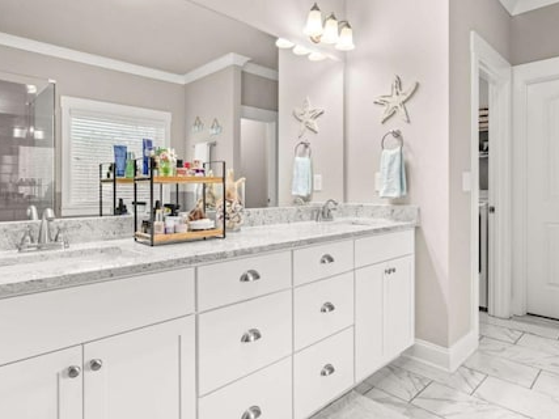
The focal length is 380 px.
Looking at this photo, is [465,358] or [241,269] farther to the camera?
[465,358]

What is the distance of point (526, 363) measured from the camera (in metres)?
2.38

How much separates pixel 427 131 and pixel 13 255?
7.06 feet

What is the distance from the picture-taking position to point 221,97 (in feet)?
6.55

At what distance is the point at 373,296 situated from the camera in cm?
201

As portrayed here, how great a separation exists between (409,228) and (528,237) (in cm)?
161

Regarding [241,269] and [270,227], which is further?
[270,227]

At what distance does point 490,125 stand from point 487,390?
2106mm

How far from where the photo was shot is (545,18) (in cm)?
301

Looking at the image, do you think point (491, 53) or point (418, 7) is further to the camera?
point (491, 53)

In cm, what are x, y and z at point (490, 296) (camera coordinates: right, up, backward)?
(180, -74, -326)

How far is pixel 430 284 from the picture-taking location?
2.35m

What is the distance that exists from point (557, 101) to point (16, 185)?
364 centimetres

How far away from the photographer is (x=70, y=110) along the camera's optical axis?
1508 mm

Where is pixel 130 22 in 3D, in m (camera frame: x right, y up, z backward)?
(-0.65, 0.82, -1.67)

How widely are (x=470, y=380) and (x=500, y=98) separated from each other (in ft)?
7.30

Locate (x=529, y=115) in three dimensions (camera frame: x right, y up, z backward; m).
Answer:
(2.06, 0.77, -3.14)

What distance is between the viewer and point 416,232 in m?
2.40

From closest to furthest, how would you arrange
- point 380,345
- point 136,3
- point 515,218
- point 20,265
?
1. point 20,265
2. point 136,3
3. point 380,345
4. point 515,218

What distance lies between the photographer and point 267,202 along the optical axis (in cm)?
229

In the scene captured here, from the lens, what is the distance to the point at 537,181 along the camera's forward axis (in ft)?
10.3

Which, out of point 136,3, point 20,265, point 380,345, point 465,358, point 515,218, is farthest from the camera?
point 515,218

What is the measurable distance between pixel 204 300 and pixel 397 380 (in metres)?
1.48
